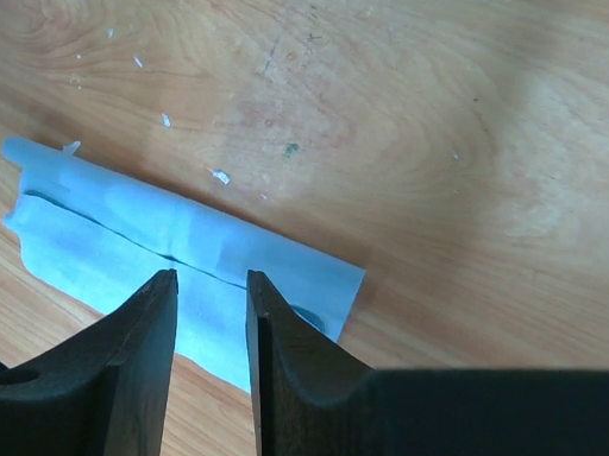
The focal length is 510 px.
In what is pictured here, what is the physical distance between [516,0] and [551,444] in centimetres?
12.0

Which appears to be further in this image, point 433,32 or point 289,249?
point 289,249

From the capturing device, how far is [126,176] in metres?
0.173

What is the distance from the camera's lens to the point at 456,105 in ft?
0.450

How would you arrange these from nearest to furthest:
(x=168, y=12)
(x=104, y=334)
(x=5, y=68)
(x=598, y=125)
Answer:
(x=104, y=334) < (x=598, y=125) < (x=168, y=12) < (x=5, y=68)

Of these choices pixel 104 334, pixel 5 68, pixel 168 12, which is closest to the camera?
pixel 104 334

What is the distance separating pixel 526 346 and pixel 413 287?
0.108 ft

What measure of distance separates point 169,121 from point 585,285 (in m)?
0.127

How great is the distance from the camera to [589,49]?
126mm

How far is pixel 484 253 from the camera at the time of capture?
5.75 inches

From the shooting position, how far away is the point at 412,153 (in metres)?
0.144

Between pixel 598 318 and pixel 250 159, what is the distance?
10.3 centimetres

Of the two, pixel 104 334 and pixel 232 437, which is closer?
pixel 104 334

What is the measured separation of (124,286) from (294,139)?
0.085m

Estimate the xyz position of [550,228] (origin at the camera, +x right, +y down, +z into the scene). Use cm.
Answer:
(6.1, 0.0, 14.0)

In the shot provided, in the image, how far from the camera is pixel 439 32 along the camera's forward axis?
133mm

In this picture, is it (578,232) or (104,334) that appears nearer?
(104,334)

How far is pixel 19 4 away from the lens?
0.167 meters

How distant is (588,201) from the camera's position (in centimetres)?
13.5

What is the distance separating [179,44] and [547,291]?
0.415 ft

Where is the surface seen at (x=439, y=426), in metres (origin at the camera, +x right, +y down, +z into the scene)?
(0.008, 0.012, 0.033)

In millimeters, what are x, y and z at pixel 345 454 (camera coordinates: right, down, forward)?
(3, 18, 41)

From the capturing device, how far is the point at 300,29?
14.3 cm
